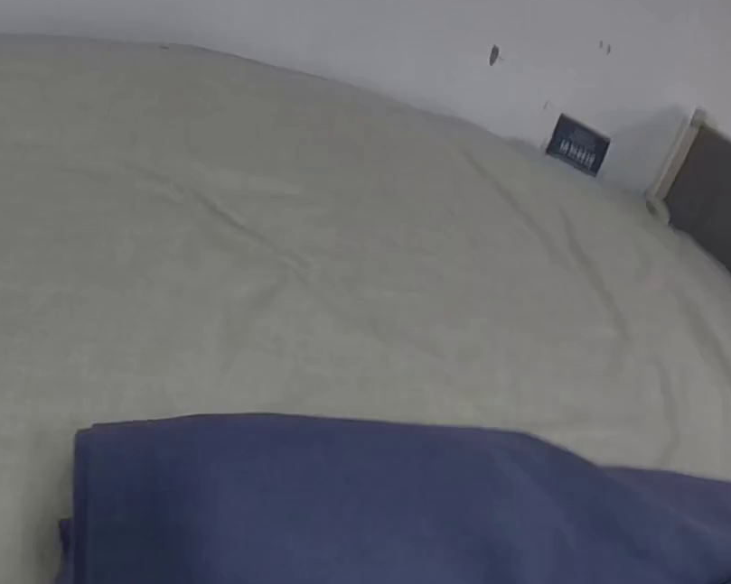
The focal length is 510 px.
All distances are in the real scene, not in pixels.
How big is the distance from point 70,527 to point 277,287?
6.80 inches

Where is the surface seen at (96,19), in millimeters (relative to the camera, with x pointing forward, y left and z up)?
(891, 478, 598)

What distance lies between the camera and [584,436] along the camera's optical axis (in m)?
0.288

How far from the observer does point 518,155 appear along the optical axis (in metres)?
0.978

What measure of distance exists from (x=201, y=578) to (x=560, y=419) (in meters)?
0.232

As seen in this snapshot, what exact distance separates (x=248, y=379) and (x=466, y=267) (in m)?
0.232

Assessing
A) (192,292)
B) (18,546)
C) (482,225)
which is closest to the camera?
(18,546)

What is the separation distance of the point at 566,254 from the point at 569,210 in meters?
0.230

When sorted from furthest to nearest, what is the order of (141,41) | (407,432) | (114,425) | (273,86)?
(141,41) → (273,86) → (407,432) → (114,425)

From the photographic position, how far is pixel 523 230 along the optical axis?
1.773 feet

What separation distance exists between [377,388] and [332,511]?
8.2cm

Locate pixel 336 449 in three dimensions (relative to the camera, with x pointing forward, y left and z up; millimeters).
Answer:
(186, 10, -58)

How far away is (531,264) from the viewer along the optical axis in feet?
1.533

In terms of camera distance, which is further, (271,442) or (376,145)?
(376,145)

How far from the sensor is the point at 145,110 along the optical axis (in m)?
0.455

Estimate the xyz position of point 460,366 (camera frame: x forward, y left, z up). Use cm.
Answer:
(28.4, -5.3, -3.8)

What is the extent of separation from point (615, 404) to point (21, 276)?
370 mm

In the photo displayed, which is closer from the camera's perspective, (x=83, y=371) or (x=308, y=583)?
(x=308, y=583)

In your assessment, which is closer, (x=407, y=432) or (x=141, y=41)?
(x=407, y=432)

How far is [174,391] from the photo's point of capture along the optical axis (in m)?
0.189

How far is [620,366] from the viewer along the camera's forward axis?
388 mm

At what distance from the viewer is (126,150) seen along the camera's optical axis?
359 mm

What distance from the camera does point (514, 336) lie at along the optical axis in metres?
0.343
